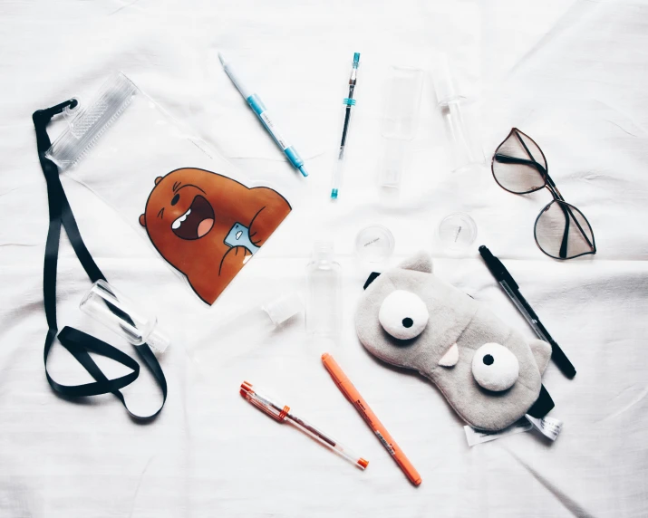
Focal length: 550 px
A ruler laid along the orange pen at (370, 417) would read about 15 cm.
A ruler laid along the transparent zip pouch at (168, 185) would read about 22 cm.
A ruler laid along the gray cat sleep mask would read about 20 cm.
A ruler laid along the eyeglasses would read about 13 cm.
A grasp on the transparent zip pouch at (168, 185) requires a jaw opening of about 10 cm.
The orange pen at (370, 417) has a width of 1 cm.
